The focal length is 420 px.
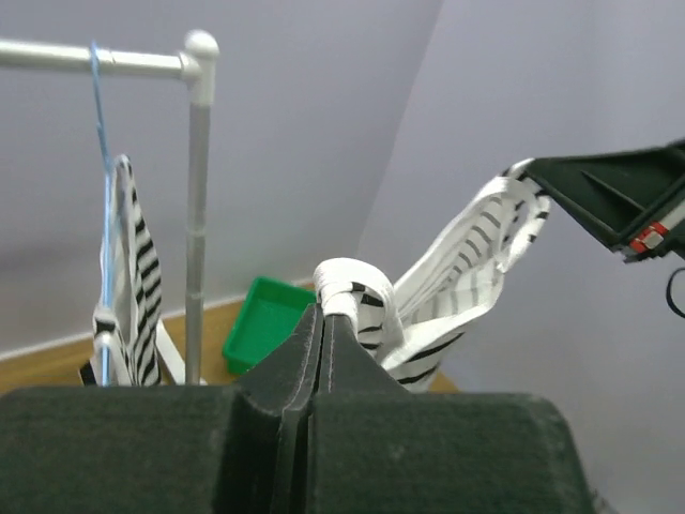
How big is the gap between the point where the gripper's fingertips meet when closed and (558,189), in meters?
0.22

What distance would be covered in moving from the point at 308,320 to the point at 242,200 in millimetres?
734

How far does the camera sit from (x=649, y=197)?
26.5cm

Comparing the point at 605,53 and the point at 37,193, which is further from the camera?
the point at 605,53

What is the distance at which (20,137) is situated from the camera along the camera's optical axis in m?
0.54

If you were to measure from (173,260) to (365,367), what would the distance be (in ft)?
2.58

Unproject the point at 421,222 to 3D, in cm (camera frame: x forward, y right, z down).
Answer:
(96.8, 17.5, -9.2)

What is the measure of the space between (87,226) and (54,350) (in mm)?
244

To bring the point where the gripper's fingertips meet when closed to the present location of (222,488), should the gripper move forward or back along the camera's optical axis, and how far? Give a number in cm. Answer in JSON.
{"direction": "back", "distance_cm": 11.3}

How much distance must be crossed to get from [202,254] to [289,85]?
1.230 ft

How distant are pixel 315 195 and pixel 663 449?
30.94 inches

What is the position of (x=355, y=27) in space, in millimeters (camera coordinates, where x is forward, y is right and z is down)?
(753, 19, -425)

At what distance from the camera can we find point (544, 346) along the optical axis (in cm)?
79.5

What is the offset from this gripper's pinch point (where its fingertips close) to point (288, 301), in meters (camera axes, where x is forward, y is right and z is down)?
(0.813, -0.124, 0.071)

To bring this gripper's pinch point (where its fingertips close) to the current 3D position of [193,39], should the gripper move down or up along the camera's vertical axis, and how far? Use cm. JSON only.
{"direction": "up", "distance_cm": 22.9}

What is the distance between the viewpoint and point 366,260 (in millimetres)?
1131

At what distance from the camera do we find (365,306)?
0.495 feet

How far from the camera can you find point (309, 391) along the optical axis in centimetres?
7.6

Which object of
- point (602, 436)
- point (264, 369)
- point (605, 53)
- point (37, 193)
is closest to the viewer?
point (264, 369)

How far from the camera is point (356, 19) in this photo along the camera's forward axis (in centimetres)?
74.5

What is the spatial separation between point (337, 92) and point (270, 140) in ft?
0.54

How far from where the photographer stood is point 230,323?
35.11 inches

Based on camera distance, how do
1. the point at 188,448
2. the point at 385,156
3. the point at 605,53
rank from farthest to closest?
the point at 385,156, the point at 605,53, the point at 188,448

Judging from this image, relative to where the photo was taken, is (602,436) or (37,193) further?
(602,436)

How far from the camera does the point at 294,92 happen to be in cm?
75.4

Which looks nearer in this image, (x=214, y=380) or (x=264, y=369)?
(x=264, y=369)

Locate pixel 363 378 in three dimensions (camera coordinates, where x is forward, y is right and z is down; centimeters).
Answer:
(8.2, 0.4, 2.3)
